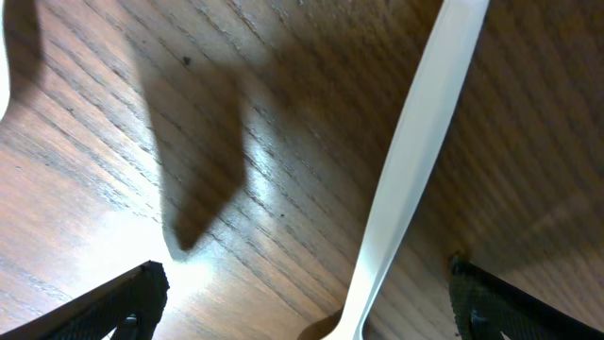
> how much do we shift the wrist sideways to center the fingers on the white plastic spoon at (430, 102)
2.9 centimetres to the right
